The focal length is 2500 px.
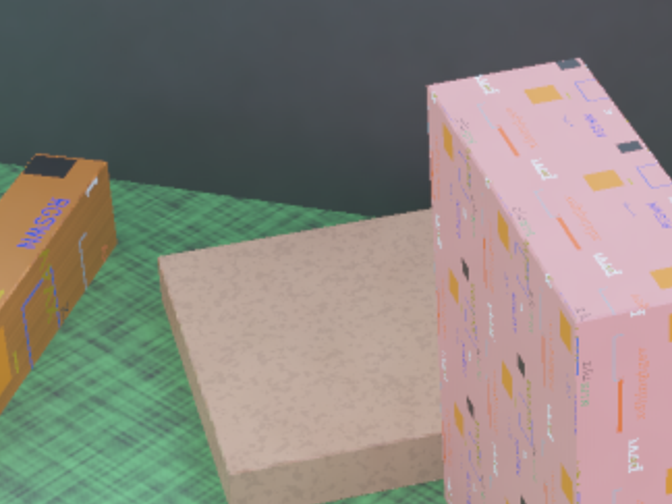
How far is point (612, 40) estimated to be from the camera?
1107mm

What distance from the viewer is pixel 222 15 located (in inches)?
46.17

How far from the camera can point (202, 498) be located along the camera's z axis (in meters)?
1.03

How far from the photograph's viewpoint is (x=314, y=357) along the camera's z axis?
1.07 metres

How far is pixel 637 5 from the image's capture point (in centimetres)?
109.3
